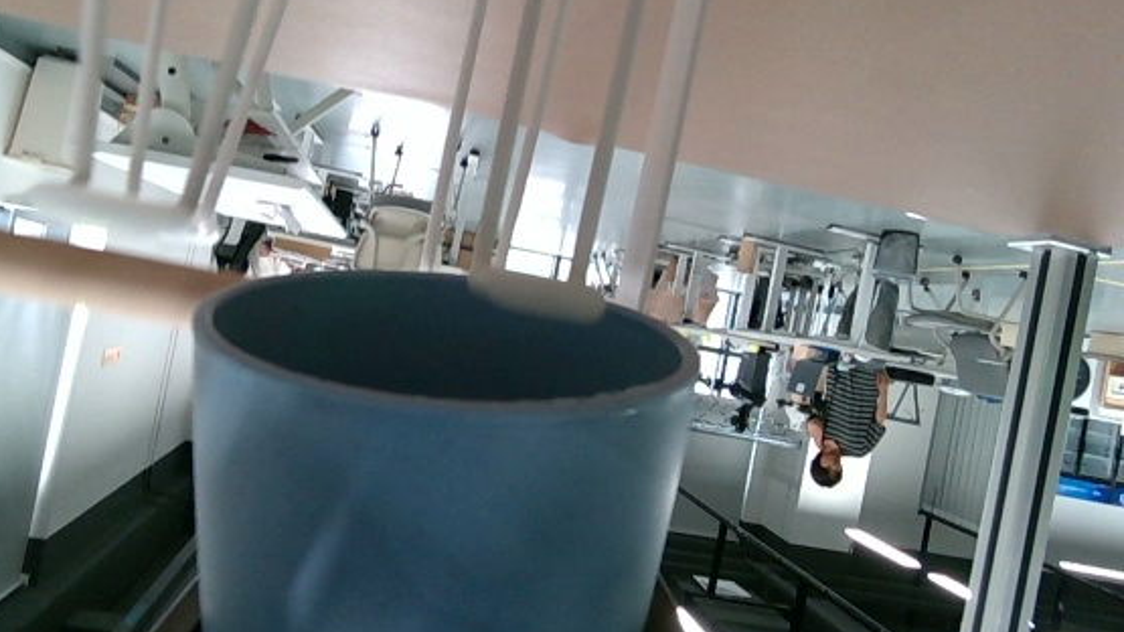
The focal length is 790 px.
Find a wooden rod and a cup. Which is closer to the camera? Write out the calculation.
Wooden rod: at (11, 260), depth: about 15.3 cm
Cup: at (436, 525), depth: about 9.1 cm
Depths: 9.1 < 15.3
Closer: cup
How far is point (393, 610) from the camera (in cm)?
9.4
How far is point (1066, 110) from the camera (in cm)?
39.1
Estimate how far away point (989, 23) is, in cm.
31.8
